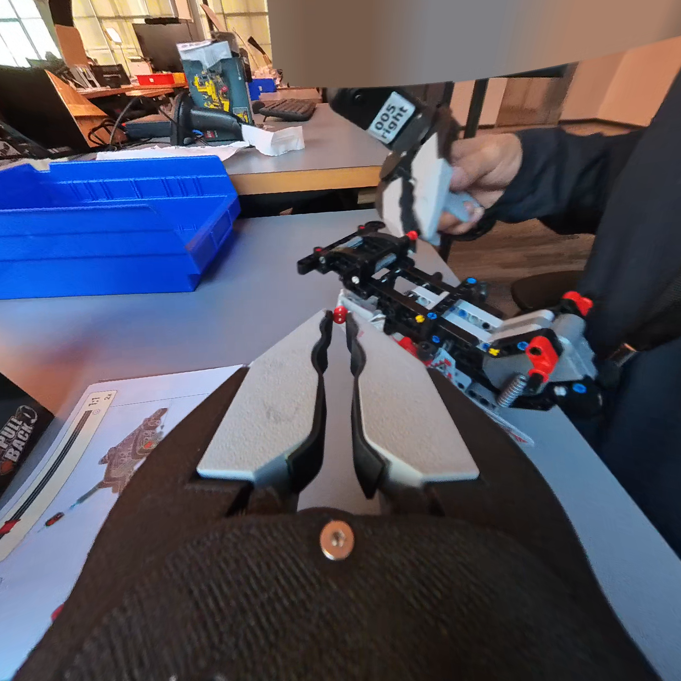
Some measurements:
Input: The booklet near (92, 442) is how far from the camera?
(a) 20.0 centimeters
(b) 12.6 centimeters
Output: (a) 20.0 centimeters
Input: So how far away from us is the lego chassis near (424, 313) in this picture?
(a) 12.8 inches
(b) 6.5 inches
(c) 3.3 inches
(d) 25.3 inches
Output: (b) 6.5 inches
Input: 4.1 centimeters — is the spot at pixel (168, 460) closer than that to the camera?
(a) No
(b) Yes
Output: (a) No
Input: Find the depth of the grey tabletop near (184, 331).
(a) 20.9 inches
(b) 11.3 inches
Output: (b) 11.3 inches
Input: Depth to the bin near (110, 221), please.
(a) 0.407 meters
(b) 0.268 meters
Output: (b) 0.268 meters
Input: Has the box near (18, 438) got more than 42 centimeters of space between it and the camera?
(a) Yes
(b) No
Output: (b) No
